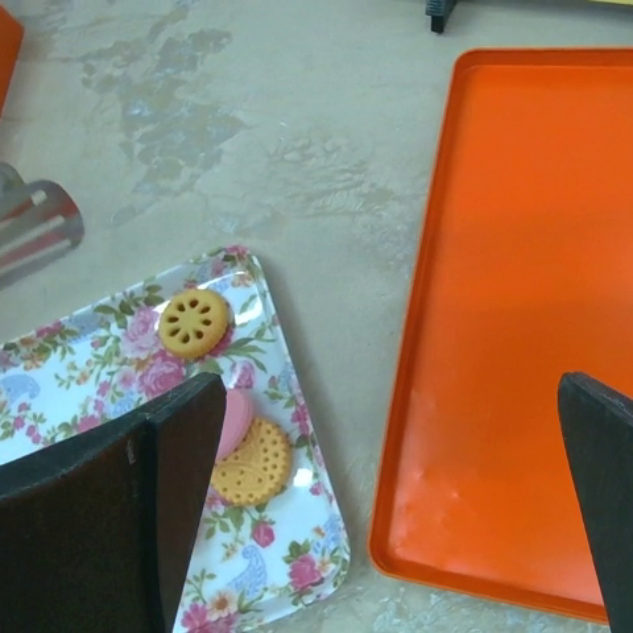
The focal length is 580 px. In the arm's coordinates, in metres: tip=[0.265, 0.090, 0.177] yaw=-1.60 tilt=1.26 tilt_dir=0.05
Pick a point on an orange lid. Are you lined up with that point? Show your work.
Orange lid: pixel (617, 292)
Going straight down, the gripper lands at: (460, 462)
Offset right in the picture ≈ 0.090 m
Offset up in the picture ≈ 0.089 m
Picture right, in the arm's axes = (cos(yaw), sin(yaw)) = (cos(-1.60), sin(-1.60)) = (-0.029, -1.000)
Picture up, in the arm's axes = (-sin(yaw), cos(yaw)) = (1.000, -0.029)
Move = offset right × picture right + offset up × picture up = 0.090 × (-0.029, -1.000) + 0.089 × (1.000, -0.029) = (0.086, -0.093) m
Target = tip + move = (0.265, 0.090) + (0.086, -0.093) = (0.351, -0.003) m
Length of the move = √(0.086² + (-0.093)²) = 0.127 m
Lined up (within 0.02 m)? 0.127 ≥ 0.02, so no
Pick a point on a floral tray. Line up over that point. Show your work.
Floral tray: pixel (274, 554)
Going straight down, the gripper lands at: (460, 462)
Offset right in the picture ≈ -0.100 m
Offset up in the picture ≈ -0.047 m
Picture right, in the arm's axes = (cos(yaw), sin(yaw)) = (cos(-1.60), sin(-1.60)) = (-0.029, -1.000)
Picture up, in the arm's axes = (-sin(yaw), cos(yaw)) = (1.000, -0.029)
Move = offset right × picture right + offset up × picture up = -0.100 × (-0.029, -1.000) + (-0.047) × (1.000, -0.029) = (-0.044, 0.101) m
Target = tip + move = (0.265, 0.090) + (-0.044, 0.101) = (0.221, 0.191) m
Length of the move = √((-0.044)² + 0.101²) = 0.110 m
Lined up before the move (within 0.02 m)? 0.110 ≥ 0.02, so no
